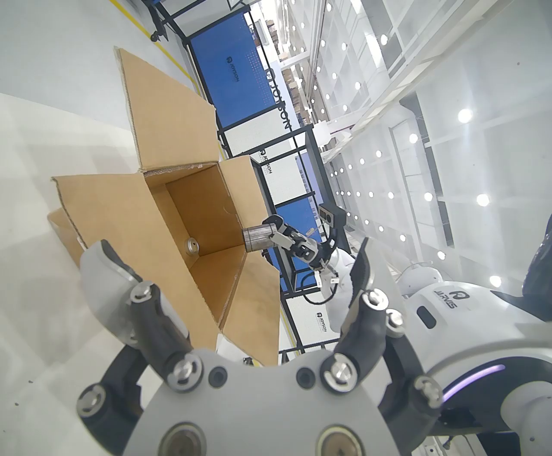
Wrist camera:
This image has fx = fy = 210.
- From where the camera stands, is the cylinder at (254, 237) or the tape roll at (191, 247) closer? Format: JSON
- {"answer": "cylinder"}
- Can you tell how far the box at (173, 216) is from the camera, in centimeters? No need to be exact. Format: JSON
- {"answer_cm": 53}
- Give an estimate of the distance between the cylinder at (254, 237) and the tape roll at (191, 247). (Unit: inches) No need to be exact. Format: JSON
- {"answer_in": 9}
